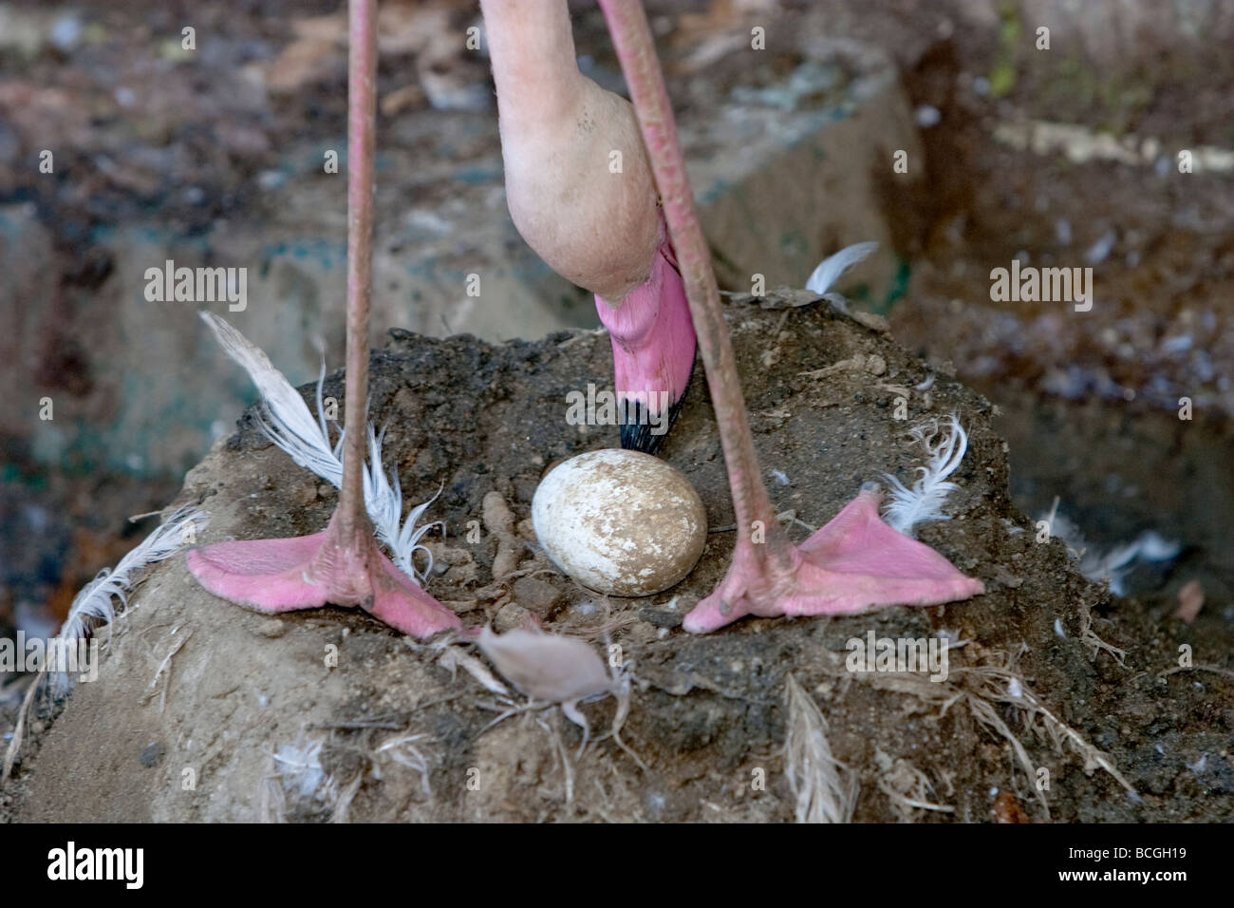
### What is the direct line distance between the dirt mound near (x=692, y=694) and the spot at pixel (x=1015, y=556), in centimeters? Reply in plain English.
The spot at pixel (x=1015, y=556) lies at a distance from the dirt mound near (x=692, y=694) of about 15.8 cm.

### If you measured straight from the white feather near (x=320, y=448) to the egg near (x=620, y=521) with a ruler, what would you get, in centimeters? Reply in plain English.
The real-world distance between the white feather near (x=320, y=448) and the egg near (x=620, y=521) is approximately 15.3 cm.

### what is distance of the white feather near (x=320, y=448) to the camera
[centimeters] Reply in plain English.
The range from the camera to the white feather near (x=320, y=448) is 76.9 cm.

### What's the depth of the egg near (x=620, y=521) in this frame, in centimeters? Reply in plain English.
The egg near (x=620, y=521) sits 68.4 cm from the camera.

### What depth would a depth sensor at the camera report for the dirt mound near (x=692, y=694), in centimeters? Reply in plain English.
The scene depth at the dirt mound near (x=692, y=694) is 63.6 cm.

